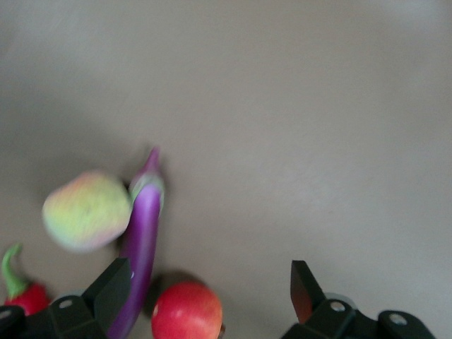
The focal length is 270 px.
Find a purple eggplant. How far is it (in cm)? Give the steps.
Position in the image: (146, 188)
Edge pixels: (124, 242), (155, 246)
Size in the image = sqrt((155 - 124)^2 + (246 - 242)^2) = 31 px
True size ≈ 3.3 cm
Distance = focal length * true size / size in the image = 270 * 3.3 / 31 = 28.7 cm
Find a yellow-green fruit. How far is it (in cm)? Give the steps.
Position in the image: (87, 212)
Edge pixels: (69, 182), (107, 243)
Size in the image = sqrt((107 - 69)^2 + (243 - 182)^2) = 72 px
True size ≈ 6.7 cm
Distance = focal length * true size / size in the image = 270 * 6.7 / 72 = 25.1 cm
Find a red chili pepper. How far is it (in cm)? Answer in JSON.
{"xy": [27, 294], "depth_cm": 29.2}
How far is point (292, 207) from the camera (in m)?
0.354
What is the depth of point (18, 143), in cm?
28.9
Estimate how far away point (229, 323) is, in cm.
36.0
